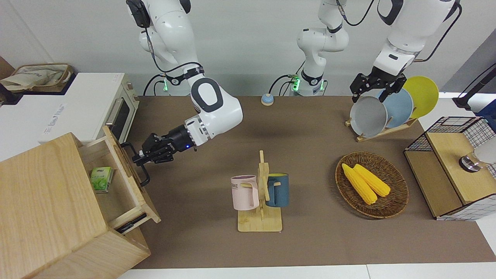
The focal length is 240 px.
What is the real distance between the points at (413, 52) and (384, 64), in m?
0.07
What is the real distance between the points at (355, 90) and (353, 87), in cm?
1.7
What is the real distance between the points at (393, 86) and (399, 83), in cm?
3.5
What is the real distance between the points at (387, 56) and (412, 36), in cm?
6.3
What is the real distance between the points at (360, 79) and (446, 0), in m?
0.25
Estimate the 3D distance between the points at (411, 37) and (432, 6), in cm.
7.2
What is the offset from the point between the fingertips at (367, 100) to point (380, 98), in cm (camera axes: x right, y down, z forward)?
4.3, -0.6, -0.1
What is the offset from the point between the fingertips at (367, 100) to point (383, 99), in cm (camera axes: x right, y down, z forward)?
4.6, -0.1, -1.7
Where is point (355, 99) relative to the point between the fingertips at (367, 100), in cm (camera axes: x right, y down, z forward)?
-4.7, 0.2, -2.2
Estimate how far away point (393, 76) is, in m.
0.66
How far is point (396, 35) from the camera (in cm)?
58.5
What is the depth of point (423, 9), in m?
0.51
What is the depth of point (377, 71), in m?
0.67
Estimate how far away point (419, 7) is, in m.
0.52
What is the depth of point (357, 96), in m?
0.75
